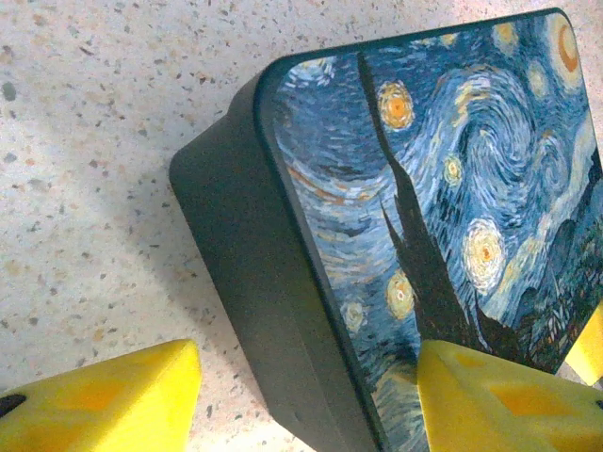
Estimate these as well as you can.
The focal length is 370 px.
(1) The point at (226, 359) — depth, in centimetres?
Solution: Approximately 14.2 centimetres
(2) The point at (153, 178) — depth, in centimetres?
Solution: Approximately 13.0 centimetres
(3) The point at (471, 136) — depth, in centimetres?
Solution: Approximately 11.0 centimetres
(4) The point at (506, 78) — depth, in centimetres?
Solution: Approximately 12.4 centimetres
(5) The point at (325, 402) — depth, in centimetres?
Solution: Approximately 9.6 centimetres
(6) The point at (398, 141) — depth, in centimetres?
Solution: Approximately 9.1 centimetres
